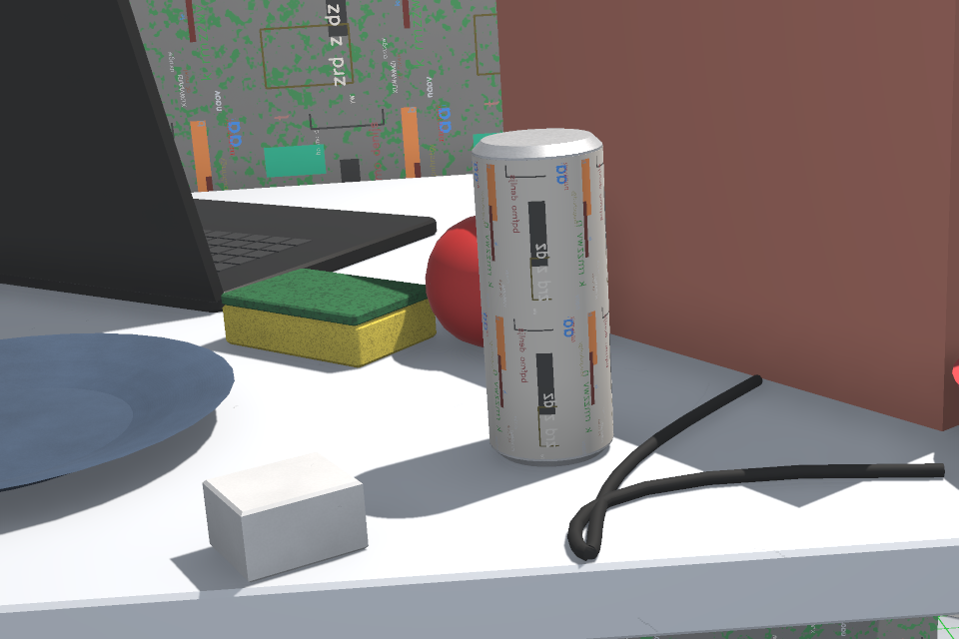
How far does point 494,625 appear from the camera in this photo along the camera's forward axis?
0.50m

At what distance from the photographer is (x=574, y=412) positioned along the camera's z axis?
57.5cm

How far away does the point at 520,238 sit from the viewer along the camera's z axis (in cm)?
55.5

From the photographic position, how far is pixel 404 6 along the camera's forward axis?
123.0cm

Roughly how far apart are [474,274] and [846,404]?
0.20 m

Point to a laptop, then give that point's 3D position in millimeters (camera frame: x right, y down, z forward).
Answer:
[128, 180], at (-208, -83, 835)

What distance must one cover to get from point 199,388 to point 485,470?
162 mm

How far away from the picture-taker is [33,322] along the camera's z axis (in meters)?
0.86

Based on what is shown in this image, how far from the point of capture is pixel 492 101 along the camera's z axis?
4.117 feet

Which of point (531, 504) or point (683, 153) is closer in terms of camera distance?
point (531, 504)

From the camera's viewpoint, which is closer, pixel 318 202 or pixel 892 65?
pixel 892 65

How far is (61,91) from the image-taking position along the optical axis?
82.6 cm

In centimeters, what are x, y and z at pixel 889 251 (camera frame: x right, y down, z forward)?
(17.4, -2.9, 59.8)

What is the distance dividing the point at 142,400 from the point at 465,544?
9.15 inches

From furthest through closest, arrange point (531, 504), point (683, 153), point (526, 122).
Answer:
1. point (526, 122)
2. point (683, 153)
3. point (531, 504)

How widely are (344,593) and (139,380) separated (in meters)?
0.25

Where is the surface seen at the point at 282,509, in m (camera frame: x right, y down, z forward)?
(-0.069, 0.067, 0.496)

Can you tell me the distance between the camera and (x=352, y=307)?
0.74 m
